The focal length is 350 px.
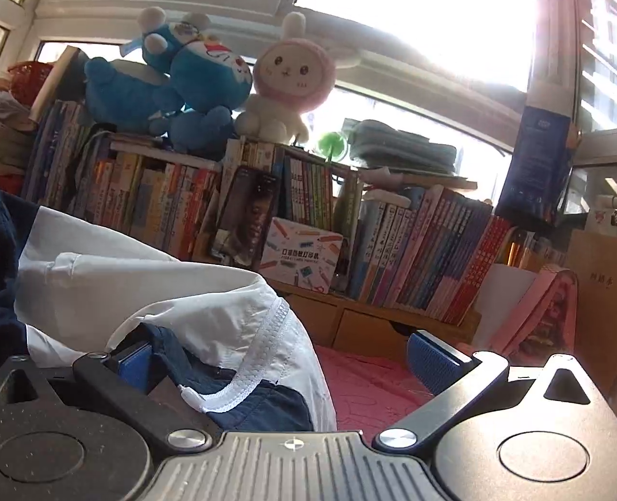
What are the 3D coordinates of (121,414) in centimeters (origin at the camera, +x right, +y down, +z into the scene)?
(-3.8, 3.4, 6.1)

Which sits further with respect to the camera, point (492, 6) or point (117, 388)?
point (492, 6)

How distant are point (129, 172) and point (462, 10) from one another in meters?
0.84

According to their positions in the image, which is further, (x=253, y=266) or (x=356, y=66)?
(x=356, y=66)

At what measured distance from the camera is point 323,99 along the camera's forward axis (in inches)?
25.15

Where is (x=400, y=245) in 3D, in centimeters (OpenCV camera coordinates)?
(15.2, -0.7, 58.4)

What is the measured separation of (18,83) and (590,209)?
1.11 metres

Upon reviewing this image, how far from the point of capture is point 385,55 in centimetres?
67.8

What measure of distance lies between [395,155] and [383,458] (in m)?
0.62

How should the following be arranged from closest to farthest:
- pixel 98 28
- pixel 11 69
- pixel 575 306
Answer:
pixel 575 306, pixel 11 69, pixel 98 28

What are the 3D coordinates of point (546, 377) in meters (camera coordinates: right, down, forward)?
(0.060, 0.032, 0.073)

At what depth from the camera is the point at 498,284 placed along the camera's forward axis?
55.8 centimetres

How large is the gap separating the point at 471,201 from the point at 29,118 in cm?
81.6

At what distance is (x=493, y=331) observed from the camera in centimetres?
52.3

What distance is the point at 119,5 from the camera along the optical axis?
0.63 metres

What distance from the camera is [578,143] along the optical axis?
53.8cm

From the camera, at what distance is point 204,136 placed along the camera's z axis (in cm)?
57.5

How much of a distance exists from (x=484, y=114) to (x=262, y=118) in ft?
1.63

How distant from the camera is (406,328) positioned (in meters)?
0.57

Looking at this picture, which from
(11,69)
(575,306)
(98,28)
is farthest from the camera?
(98,28)

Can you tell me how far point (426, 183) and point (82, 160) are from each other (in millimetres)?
600

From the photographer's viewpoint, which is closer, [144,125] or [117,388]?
[117,388]

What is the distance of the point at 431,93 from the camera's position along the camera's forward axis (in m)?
0.70
